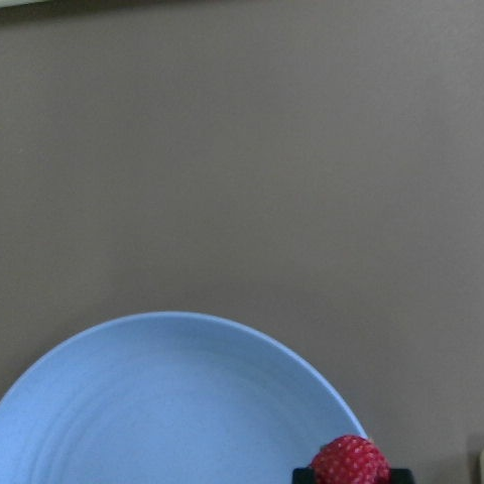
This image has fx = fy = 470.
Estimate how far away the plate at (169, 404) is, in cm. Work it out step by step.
Actual size ≈ 17.7 cm
Opposite edges: (3, 398), (342, 398)
Apparent size = 342 - 3 = 339 px
Depth = focal length * actual size / apparent size = 470 * 17.7 / 339 = 24.5 cm
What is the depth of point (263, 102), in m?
0.282
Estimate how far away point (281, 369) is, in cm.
24.1
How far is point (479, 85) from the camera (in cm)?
26.8
